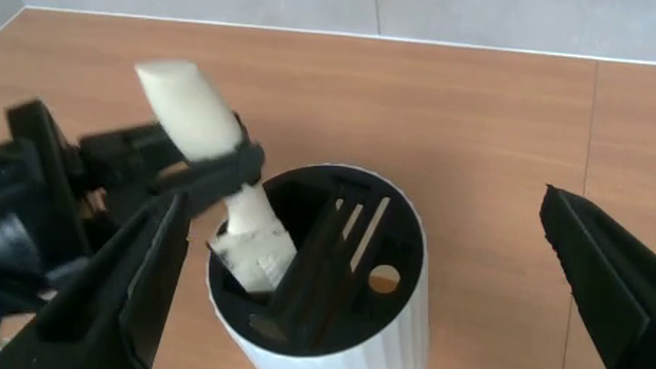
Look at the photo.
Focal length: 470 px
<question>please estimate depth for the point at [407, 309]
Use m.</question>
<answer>The point at [407, 309] sits about 0.296 m away.</answer>
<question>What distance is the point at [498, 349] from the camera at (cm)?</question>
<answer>It's roughly 44.2 cm from the lens.</answer>
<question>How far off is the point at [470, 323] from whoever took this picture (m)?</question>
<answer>Its depth is about 0.463 m.</answer>
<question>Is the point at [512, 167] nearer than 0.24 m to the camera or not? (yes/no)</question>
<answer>no</answer>
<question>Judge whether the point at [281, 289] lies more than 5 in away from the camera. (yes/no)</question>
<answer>yes</answer>
